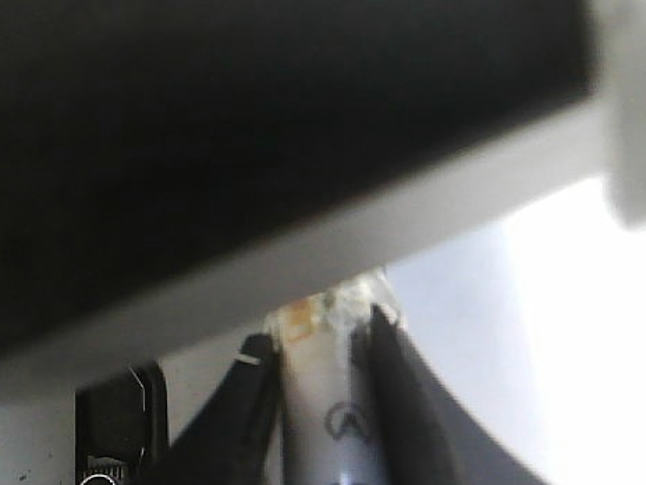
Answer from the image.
Comparing point 144,386 with point 359,330, the nearer to the camera is point 359,330.
Comparing point 254,392 and point 137,233, the smaller distance from the camera belongs to point 254,392.
The z-distance from the camera to point 234,455 is 8.2 cm.
From the viewpoint of this photo, point 372,443 is 9.6 cm away.
From where the picture was taken, point 437,155 is about 16.6 cm away.
